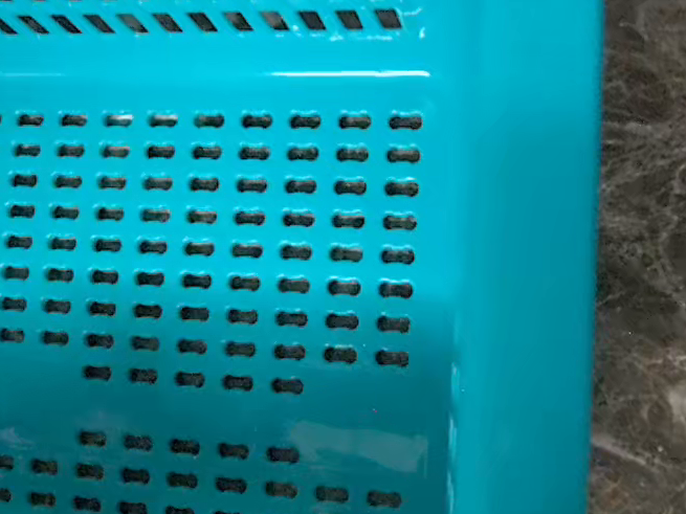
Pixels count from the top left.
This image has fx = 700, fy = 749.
Which is further into the scene, the point at (282, 14) or the point at (120, 314)?
point at (120, 314)
I'd like the distance from the camera to the point at (41, 320). Give it in cm. A rough figure will do. Just the number.
24
Checking: how far is the point at (144, 352) from my camera right now in cm? A rough figure will do. Just the number.
23
distance from camera to the point at (679, 121) in cm? A rough figure will do. Just the number.
18
For this image, determine the depth of the point at (139, 123). Give it in cm. A rough figure will do. Just the number.
23
